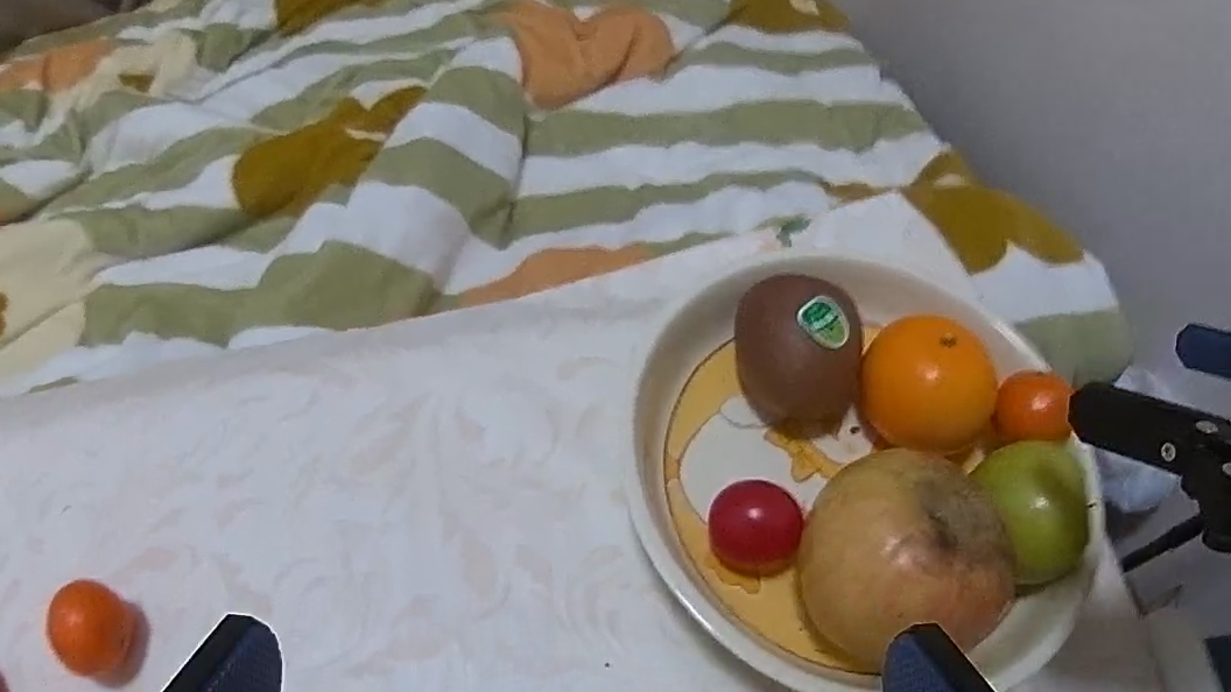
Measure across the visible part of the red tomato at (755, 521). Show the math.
Actual size ≈ 3.3 cm
Edge pixels: (755, 480), (755, 577)
Size in the image = 577 - 480 = 97 px
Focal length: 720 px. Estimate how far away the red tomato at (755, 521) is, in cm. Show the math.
Depth = focal length * actual size / size in the image = 720 * 3.3 / 97 = 24.5 cm
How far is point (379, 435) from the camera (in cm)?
27.9
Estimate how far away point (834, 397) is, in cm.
26.1
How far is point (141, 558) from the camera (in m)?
0.24
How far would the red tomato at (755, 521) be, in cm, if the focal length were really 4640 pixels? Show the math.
Depth = focal length * actual size / size in the image = 4640 * 3.3 / 97 = 157.9 cm
